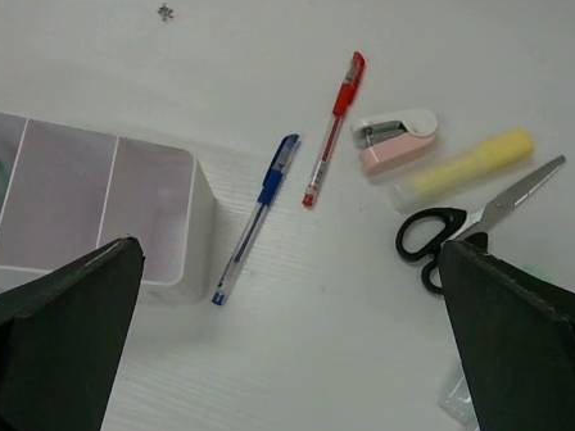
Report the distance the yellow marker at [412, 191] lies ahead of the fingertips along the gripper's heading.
16.5 cm
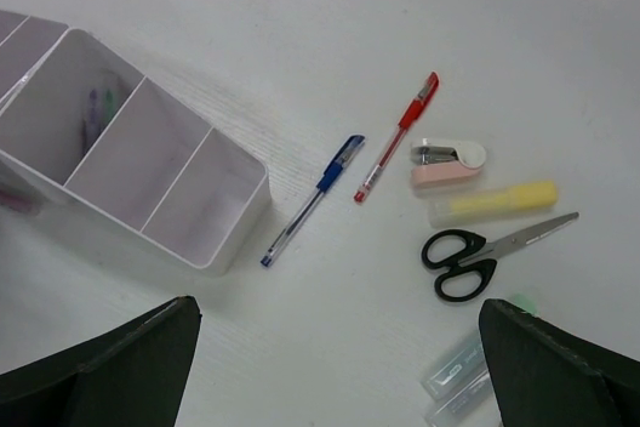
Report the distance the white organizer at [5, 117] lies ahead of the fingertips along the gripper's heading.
16.5 cm
